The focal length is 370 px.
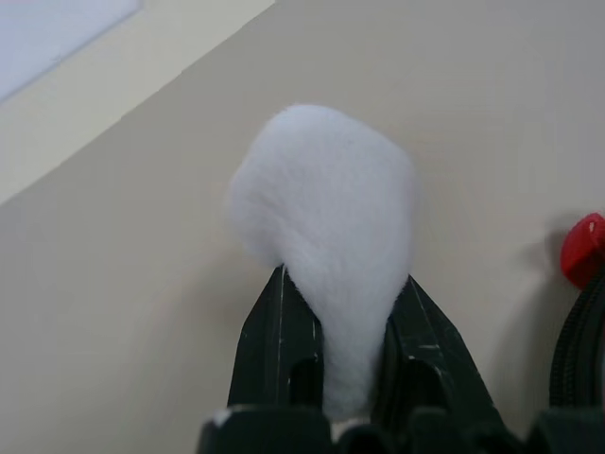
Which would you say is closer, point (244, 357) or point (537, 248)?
point (244, 357)

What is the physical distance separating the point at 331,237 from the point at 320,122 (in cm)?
2.6

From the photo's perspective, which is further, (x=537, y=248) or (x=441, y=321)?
(x=537, y=248)

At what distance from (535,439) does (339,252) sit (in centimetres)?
4.0

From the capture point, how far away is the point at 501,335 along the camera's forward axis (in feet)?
0.415

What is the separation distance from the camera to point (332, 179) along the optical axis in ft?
0.236

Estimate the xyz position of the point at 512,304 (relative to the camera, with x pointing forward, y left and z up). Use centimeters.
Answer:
(13.1, -7.4, -2.7)

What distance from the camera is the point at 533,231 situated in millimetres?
141

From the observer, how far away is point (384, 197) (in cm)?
7.1

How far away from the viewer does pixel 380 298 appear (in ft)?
0.218

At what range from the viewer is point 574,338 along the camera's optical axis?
0.114 m

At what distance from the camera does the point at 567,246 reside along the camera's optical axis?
0.132 metres

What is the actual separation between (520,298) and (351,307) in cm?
9.6

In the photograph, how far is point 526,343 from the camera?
124 millimetres

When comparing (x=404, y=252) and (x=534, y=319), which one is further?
(x=534, y=319)

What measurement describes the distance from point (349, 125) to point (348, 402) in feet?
0.181

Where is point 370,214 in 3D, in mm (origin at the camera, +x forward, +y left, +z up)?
(69, -12, 3)

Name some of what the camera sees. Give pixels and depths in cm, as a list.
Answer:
- white soft wad [325,217]: 6.9 cm
